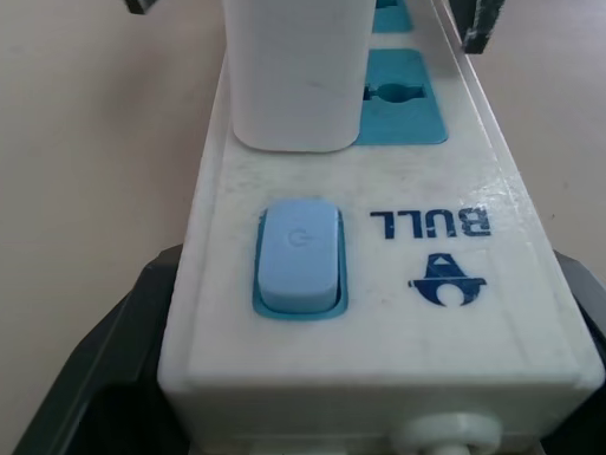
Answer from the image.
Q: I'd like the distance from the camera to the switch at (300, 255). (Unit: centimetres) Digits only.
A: 6.7
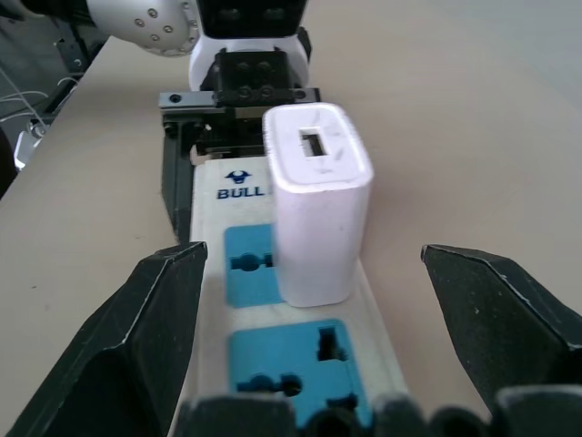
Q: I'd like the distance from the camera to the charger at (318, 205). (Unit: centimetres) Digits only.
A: 9.3
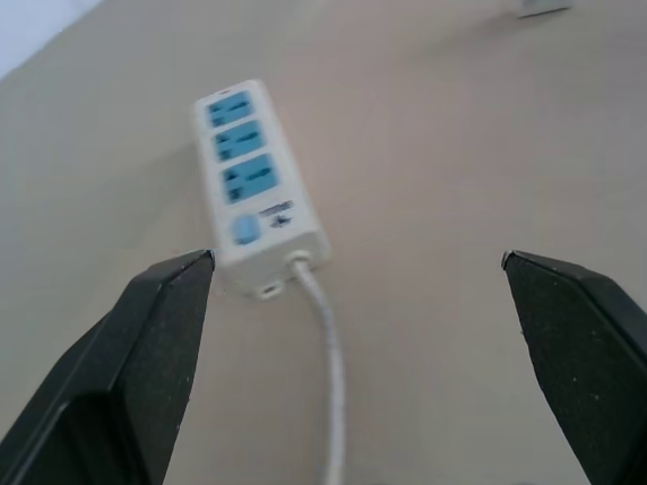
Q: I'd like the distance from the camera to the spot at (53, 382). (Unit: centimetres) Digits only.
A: 5.9
